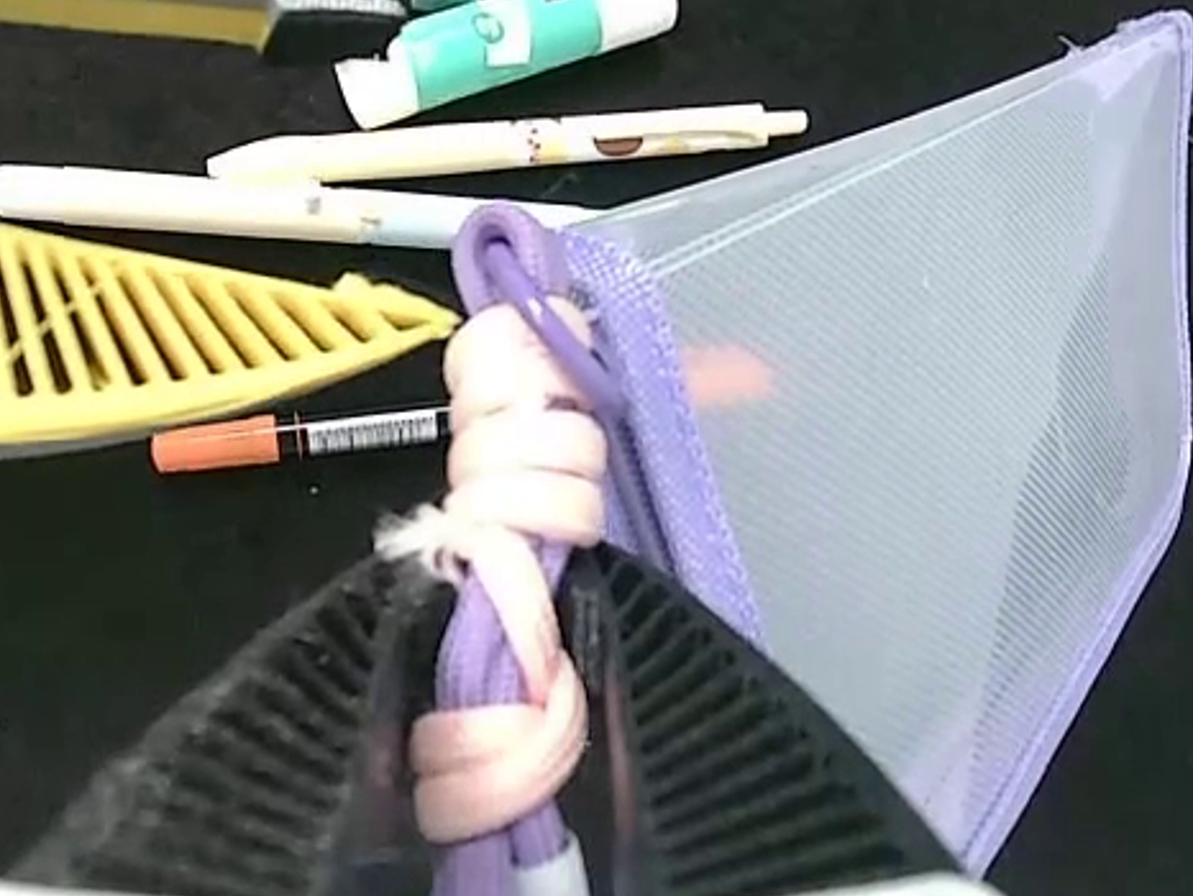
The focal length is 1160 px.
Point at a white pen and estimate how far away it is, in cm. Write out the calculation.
Pixel: (718, 129)
Edges: (208, 166), (808, 124)
Apparent size = √((808 - 208)² + (166 - 124)²) = 601 px
Actual size ≈ 14.4 cm
Distance = focal length · actual size / apparent size = 1160 · 14.4 / 601 = 27.8 cm
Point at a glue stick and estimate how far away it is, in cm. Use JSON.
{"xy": [462, 52], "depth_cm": 26.2}
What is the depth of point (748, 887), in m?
0.078
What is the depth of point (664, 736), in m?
0.093
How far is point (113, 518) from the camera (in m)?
0.247
